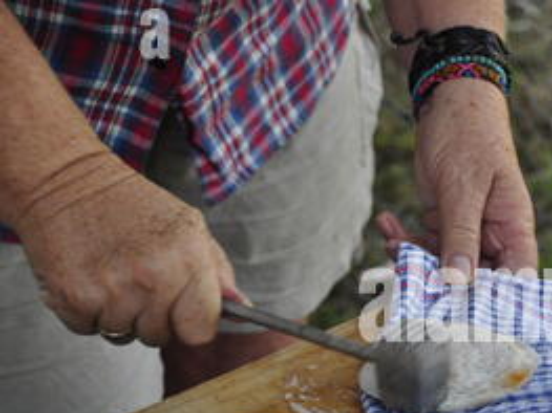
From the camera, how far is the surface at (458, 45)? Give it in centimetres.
about 115.0 cm

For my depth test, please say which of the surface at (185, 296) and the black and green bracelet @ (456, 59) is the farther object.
the black and green bracelet @ (456, 59)

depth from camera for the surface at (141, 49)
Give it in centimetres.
about 107.3 cm

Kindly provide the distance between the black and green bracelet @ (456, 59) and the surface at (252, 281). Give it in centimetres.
about 24.3 cm

